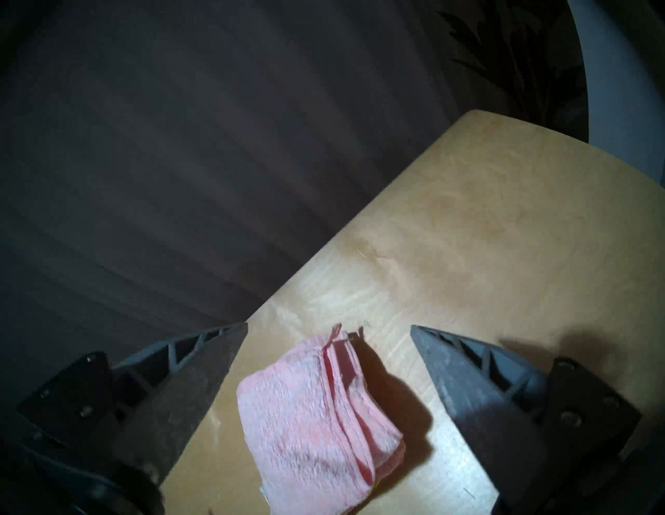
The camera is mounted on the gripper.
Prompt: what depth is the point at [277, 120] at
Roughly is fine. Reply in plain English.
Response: About 31 in.

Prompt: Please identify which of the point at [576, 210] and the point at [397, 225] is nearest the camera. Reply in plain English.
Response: The point at [576, 210], I think.

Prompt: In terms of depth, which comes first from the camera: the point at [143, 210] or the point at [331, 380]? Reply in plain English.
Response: The point at [331, 380], it seems.

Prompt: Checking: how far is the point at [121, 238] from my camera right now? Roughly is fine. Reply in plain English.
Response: Roughly 32 in from the viewpoint.

